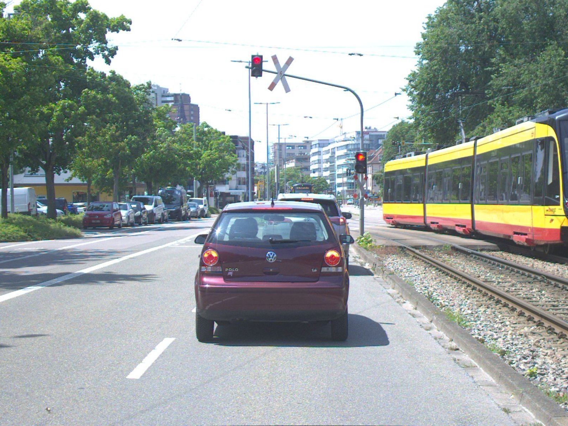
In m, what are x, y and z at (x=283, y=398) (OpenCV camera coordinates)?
(-0.01, 1.40, 9.28)

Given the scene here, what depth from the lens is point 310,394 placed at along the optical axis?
9340mm

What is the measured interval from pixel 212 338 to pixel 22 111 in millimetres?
40126

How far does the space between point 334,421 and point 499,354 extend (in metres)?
3.45

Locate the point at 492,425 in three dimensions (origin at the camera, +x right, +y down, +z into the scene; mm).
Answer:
(1389, 1407, 8083)

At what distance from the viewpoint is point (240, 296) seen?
12.1m

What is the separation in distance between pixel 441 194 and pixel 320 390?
136ft

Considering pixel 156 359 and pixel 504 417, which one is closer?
pixel 504 417

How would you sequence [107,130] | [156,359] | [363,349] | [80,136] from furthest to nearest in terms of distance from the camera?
1. [107,130]
2. [80,136]
3. [363,349]
4. [156,359]

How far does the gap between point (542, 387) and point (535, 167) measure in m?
21.7

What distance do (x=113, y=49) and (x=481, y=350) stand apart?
53922 mm

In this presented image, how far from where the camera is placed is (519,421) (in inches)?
326

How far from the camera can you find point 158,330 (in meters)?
13.9

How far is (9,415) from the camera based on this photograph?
27.8 ft

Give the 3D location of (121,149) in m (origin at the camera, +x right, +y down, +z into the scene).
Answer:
(-9.94, -3.85, 74.60)

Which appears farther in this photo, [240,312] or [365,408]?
[240,312]

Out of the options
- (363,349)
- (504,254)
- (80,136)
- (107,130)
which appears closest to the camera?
(363,349)

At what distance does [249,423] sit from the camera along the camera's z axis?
8158 mm

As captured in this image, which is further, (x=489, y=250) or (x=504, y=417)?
(x=489, y=250)

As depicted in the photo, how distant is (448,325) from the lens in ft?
47.1

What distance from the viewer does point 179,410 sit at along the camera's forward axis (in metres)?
8.77

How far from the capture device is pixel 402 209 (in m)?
59.1

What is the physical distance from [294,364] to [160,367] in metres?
1.24
